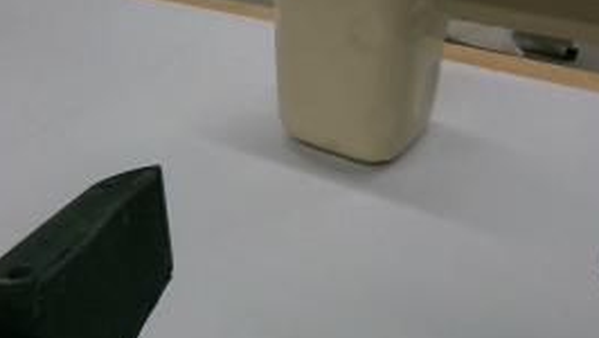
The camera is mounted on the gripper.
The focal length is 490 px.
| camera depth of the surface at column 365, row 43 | 23 cm |
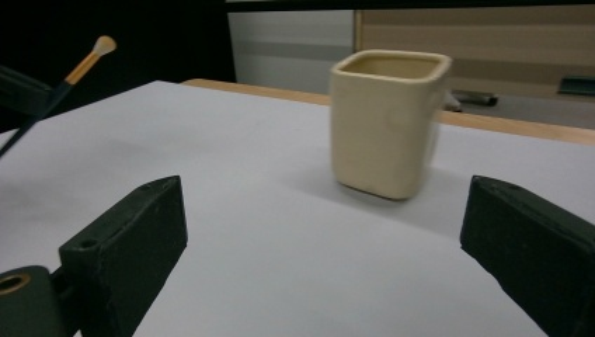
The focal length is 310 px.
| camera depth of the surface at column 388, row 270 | 21 cm |
